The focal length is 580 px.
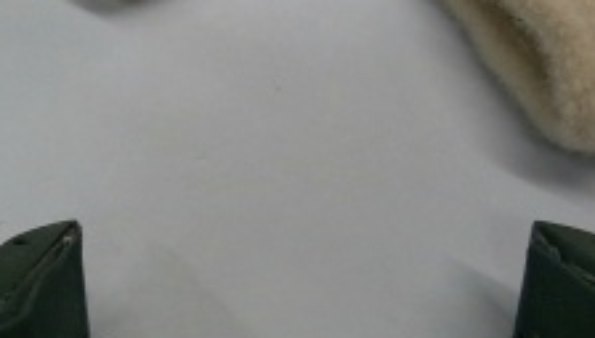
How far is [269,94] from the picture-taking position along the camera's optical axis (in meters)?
0.13

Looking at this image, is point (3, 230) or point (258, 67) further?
point (258, 67)

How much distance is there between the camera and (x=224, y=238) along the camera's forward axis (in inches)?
4.42

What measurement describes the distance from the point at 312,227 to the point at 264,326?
0.02m

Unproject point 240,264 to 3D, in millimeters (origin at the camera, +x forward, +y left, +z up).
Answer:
(109, 11, -18)

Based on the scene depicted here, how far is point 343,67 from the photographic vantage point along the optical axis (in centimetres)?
13.9

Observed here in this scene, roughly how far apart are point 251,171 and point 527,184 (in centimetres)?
5.7

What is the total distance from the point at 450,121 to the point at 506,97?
0.61 inches

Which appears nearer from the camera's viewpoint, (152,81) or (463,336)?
(463,336)

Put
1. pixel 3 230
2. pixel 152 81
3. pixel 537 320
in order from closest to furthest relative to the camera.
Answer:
1. pixel 537 320
2. pixel 3 230
3. pixel 152 81

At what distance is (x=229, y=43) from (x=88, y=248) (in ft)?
0.20

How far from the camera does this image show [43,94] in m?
0.13

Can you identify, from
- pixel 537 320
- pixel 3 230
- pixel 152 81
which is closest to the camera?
pixel 537 320

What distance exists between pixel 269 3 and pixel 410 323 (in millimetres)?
87

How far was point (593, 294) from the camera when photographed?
74mm

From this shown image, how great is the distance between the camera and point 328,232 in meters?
0.11

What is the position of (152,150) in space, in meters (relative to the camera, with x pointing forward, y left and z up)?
(0.123, 0.031, 0.004)

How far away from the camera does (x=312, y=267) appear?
110 millimetres

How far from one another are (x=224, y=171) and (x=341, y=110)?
3.0 cm

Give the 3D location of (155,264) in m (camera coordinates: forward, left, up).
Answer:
(0.108, 0.027, -0.018)

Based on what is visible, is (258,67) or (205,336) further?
(258,67)

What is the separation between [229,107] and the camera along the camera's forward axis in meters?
0.13

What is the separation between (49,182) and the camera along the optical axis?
0.12 metres
